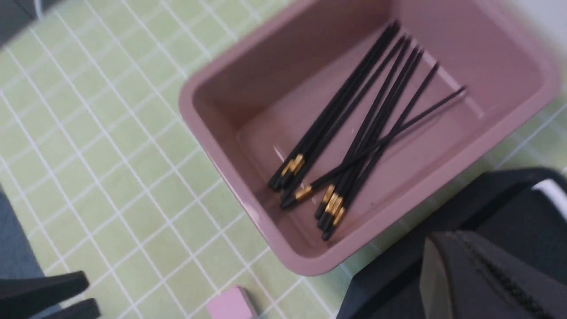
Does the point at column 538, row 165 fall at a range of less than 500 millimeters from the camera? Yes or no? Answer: Yes
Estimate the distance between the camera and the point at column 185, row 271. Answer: About 439 millimeters from the camera.
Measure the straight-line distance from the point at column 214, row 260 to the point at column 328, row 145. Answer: Straight line: 179 millimeters.
